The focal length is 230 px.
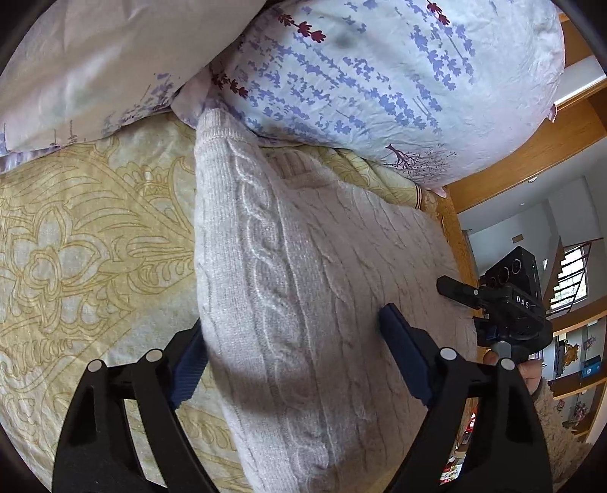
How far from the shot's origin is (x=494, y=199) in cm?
117.5

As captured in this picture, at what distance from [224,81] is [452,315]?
0.27 meters

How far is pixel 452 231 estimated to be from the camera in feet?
1.32

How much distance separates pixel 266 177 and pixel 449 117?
6.94 inches

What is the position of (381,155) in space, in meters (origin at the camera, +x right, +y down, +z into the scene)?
(0.083, -0.095, 0.218)

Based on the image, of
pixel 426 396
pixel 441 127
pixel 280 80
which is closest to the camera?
pixel 426 396

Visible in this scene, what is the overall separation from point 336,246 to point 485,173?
63.15 inches

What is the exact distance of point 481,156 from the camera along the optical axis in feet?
0.68

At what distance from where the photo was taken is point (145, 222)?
0.345 feet

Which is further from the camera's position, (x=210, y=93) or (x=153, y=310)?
(x=210, y=93)

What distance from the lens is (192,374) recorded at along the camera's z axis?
7.3cm

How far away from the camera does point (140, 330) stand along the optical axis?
0.09m

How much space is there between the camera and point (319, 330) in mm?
90

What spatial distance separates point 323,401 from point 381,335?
0.05 m

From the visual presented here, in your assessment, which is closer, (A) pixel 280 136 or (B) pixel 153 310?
(B) pixel 153 310

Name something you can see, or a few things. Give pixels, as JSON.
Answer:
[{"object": "cream cable-knit sweater", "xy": [303, 273]}, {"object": "yellow patterned bedsheet", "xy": [83, 242]}]

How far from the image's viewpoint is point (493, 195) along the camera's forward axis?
1098mm

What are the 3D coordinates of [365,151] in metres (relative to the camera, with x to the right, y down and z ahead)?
(0.062, -0.093, 0.207)
